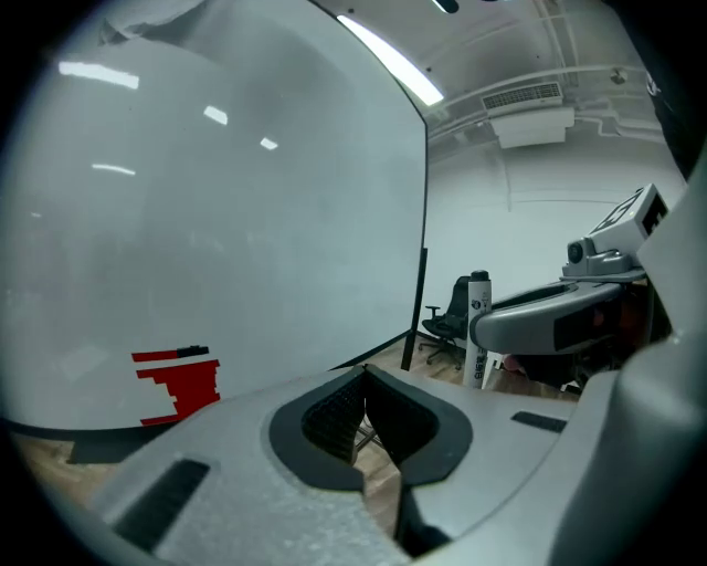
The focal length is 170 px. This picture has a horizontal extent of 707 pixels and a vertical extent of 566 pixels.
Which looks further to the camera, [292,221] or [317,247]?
[317,247]

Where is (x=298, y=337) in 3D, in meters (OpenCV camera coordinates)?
(-0.097, 0.091, 0.259)

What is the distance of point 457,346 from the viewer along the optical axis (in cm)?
216.5

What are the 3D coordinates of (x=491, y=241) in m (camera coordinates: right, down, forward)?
(1.795, -0.557, 1.878)

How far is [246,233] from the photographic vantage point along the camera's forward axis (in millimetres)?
182

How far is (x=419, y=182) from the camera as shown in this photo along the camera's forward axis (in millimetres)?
537

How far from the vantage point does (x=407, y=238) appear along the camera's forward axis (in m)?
0.500

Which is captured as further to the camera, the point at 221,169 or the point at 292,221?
the point at 292,221

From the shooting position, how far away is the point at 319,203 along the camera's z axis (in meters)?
0.257

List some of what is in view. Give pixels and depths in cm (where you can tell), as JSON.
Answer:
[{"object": "red eraser-like block", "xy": [178, 379]}, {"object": "marker", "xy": [478, 296], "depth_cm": 10.7}]

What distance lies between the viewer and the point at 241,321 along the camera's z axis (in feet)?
0.619

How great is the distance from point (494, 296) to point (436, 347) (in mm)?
1115

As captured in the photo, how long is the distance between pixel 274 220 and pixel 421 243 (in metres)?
0.525

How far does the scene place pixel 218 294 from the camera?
16.5 centimetres

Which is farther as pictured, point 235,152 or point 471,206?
point 471,206

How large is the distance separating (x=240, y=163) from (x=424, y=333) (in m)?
2.931

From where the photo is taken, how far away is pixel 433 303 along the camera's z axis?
8.056 feet

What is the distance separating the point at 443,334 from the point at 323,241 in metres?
2.101
